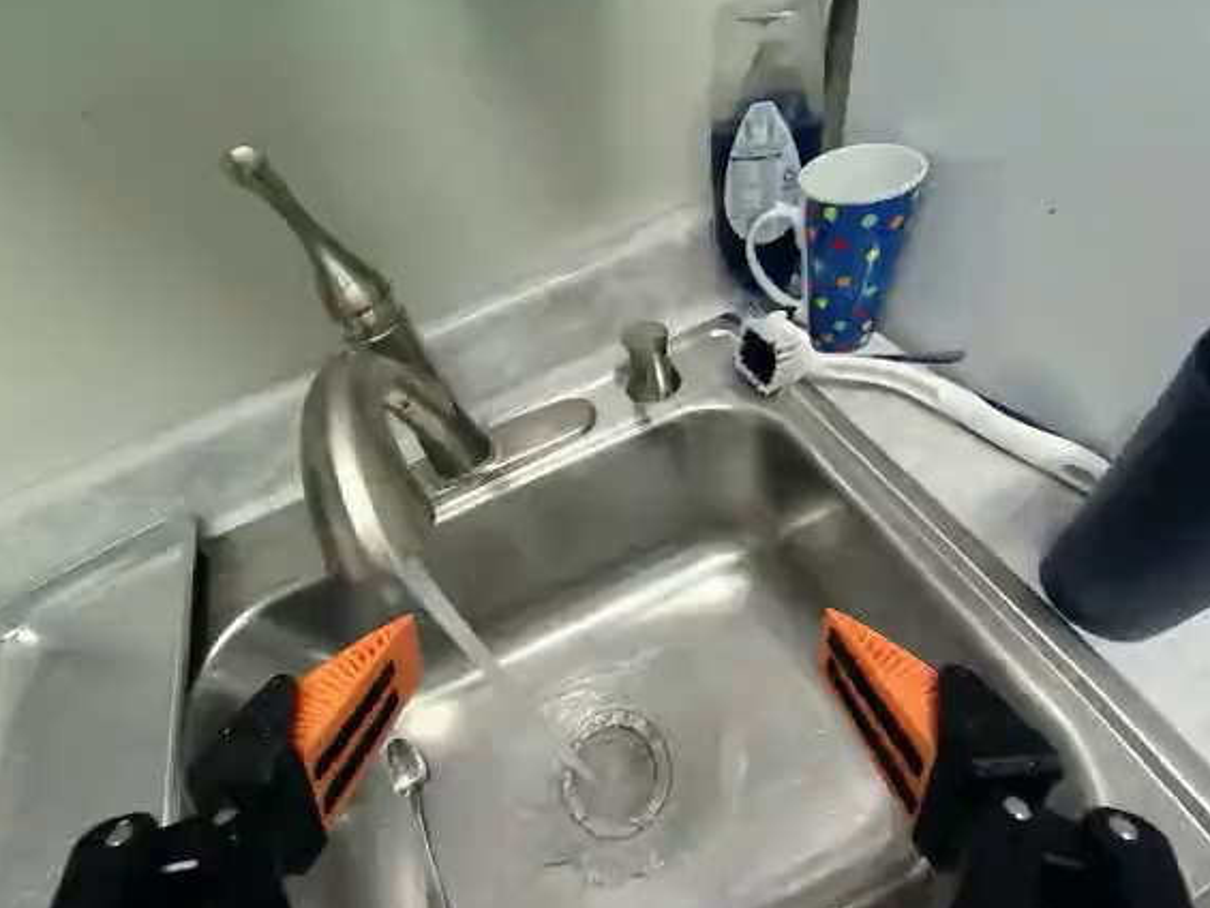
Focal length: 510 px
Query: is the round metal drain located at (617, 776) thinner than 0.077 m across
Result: No
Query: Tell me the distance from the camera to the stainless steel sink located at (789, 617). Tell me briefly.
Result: Looks like 0.54 m.
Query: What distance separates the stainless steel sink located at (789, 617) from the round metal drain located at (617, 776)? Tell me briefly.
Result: Estimated: 0.24 m.
